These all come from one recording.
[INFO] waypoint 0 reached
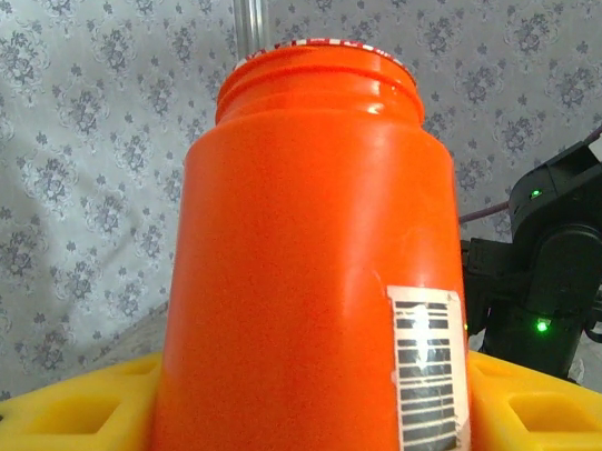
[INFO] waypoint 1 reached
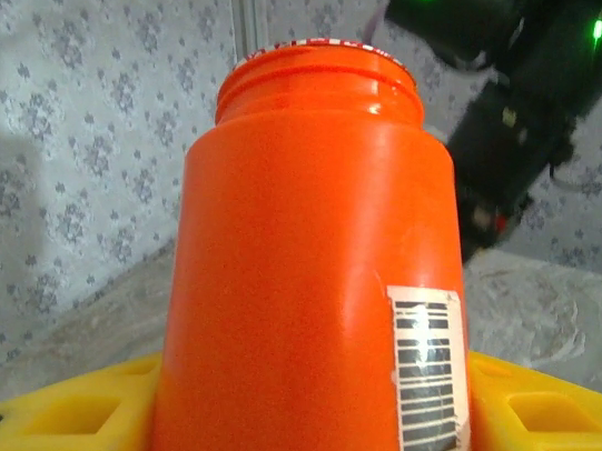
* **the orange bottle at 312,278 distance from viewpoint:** 5.7 cm
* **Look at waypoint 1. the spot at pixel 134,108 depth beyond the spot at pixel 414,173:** 50.2 cm
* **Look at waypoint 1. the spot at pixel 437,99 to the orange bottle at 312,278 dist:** 63.6 cm
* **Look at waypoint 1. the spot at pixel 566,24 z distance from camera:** 20.7 cm
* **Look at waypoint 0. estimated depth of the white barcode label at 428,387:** 5.7 cm
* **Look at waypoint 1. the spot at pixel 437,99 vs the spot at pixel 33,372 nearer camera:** The spot at pixel 33,372
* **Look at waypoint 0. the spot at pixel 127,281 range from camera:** 60.1 cm
